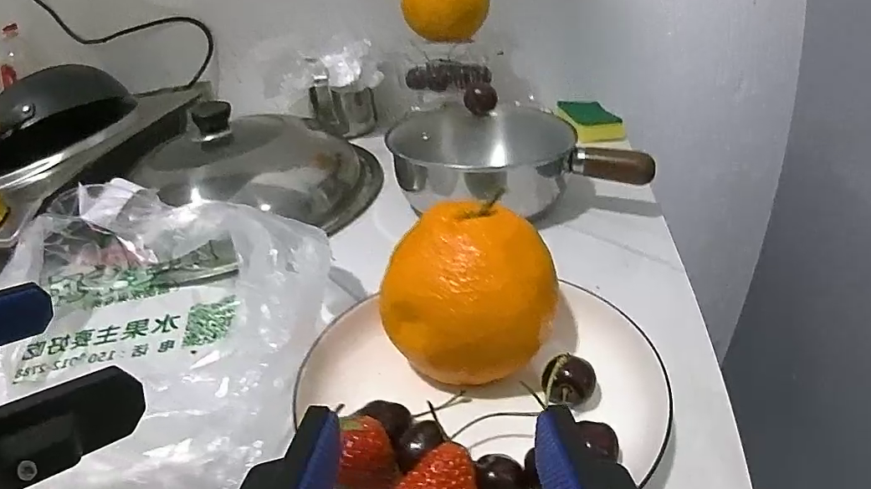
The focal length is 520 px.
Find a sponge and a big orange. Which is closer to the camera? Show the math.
Sponge: at (595, 125), depth ≈ 57.6 cm
Big orange: at (469, 291), depth ≈ 22.8 cm
Depths: 22.8 < 57.6
Closer: big orange
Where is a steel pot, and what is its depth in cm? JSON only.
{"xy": [442, 148], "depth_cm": 45.2}
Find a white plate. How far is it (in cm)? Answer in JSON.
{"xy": [353, 367], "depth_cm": 28.4}
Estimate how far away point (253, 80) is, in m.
0.71
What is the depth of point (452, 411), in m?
0.26
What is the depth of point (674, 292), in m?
0.34
